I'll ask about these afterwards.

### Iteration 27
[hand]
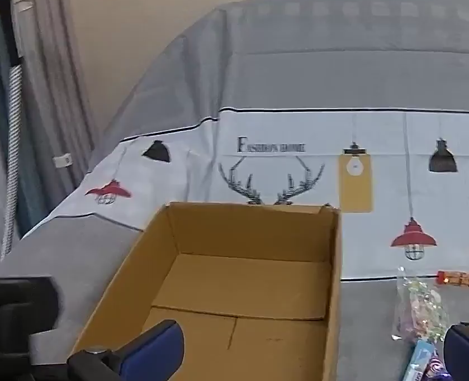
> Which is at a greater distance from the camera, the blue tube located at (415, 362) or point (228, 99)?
Point (228, 99)

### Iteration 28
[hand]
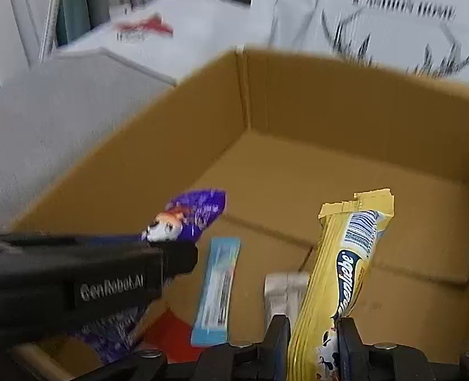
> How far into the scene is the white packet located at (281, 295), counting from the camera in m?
0.29m

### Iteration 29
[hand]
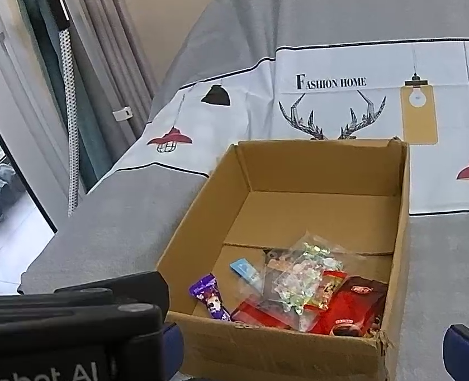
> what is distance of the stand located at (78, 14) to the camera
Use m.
0.90m
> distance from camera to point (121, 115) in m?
1.07m
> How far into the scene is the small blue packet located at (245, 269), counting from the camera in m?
0.59m
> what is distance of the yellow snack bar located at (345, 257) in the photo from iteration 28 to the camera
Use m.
0.15m
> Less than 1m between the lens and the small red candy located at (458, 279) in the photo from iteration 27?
Yes
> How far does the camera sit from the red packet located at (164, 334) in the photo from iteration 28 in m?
0.28m
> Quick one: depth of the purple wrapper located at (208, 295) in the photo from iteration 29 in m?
0.52m
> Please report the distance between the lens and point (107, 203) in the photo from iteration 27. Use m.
0.66m
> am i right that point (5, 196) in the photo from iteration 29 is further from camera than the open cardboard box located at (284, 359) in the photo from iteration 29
Yes
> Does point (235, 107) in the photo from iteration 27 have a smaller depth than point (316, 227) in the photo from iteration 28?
No
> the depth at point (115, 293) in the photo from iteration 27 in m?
0.53m
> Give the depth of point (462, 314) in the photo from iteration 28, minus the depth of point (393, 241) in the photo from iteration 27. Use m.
-0.43m
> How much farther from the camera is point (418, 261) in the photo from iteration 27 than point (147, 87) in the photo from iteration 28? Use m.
0.28m
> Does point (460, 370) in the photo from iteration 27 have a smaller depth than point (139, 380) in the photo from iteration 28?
No
